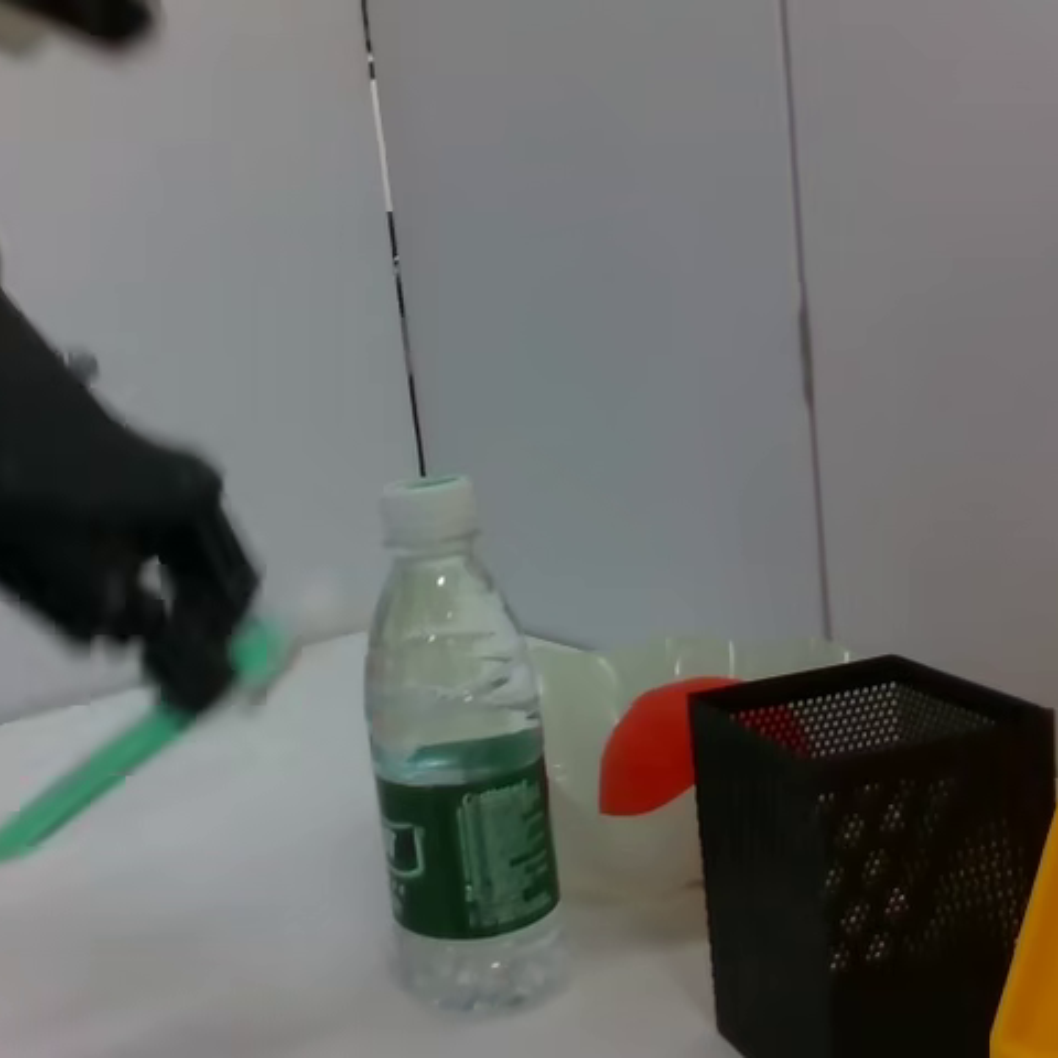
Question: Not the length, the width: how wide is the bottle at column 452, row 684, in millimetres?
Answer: Approximately 57 mm.

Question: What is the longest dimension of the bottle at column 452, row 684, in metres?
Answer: Best guess, 0.176 m.

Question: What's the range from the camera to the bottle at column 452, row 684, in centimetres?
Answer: Estimated at 43.3 cm.

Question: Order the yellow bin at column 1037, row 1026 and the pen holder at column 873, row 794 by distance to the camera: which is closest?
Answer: It looks like the yellow bin is nearer.

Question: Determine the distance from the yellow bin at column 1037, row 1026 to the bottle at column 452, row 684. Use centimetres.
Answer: Best guess: 19.4 cm.

